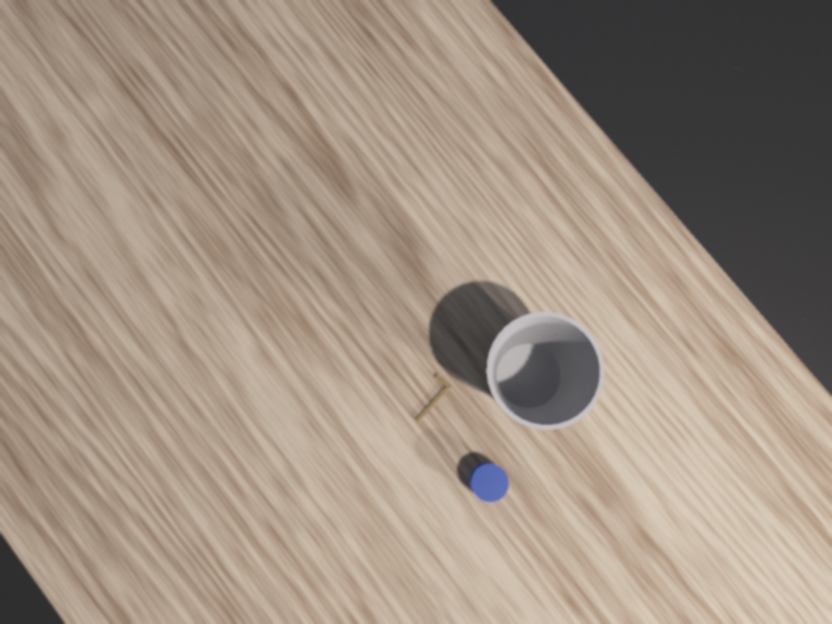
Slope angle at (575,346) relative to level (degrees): 81°
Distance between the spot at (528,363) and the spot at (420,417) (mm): 92 millimeters
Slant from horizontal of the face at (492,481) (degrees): 0°
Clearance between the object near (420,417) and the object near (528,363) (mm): 31 millimeters
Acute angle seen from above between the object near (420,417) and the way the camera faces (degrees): 40°
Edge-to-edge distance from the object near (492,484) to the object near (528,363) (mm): 40 millimeters
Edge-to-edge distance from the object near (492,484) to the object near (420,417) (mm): 53 millimeters
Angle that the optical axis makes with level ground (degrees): 82°
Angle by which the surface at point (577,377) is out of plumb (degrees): 9°
